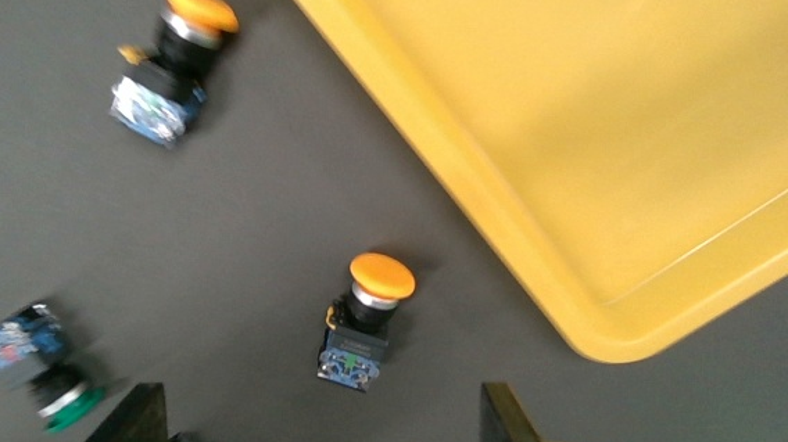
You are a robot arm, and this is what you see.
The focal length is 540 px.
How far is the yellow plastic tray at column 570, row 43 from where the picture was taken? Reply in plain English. That's 27.5 cm.
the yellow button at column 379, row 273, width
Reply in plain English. About 3.7 cm.
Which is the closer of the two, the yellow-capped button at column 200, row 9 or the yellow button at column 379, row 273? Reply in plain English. Looks like the yellow-capped button.
